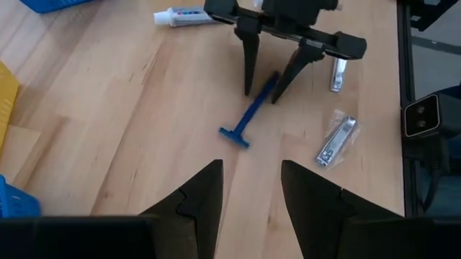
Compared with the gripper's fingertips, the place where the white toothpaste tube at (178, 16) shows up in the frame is higher.
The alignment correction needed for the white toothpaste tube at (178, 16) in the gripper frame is 85 mm left and 95 mm up.
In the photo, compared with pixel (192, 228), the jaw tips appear higher.
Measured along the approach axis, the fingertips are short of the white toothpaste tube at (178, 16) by 256 mm.
